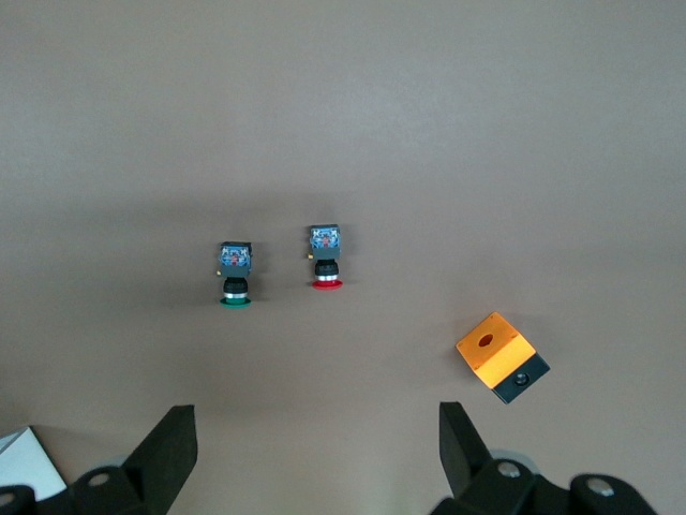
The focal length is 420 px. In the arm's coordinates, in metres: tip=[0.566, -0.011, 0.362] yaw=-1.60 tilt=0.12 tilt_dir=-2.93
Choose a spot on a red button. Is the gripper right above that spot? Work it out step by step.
Red button: pixel (324, 263)
Spot straight below the gripper: (324, 243)
Error right in the image ≈ -0.001 m
Error up in the image ≈ -0.025 m
Image right, in the arm's axes = (cos(yaw), sin(yaw)) = (cos(-1.60), sin(-1.60)) = (-0.029, -1.000)
Image up, in the arm's axes = (-sin(yaw), cos(yaw)) = (1.000, -0.029)
Move = error right × image right + error up × image up = -0.001 × (-0.029, -1.000) + (-0.025) × (1.000, -0.029) = (-0.025, 0.002) m
Target = tip + move = (0.566, -0.011) + (-0.025, 0.002) = (0.541, -0.009) m
Distance to move = √((-0.025)² + 0.002²) = 0.025 m
Lined up (within 0.02 m)? 0.025 ≥ 0.02, so no
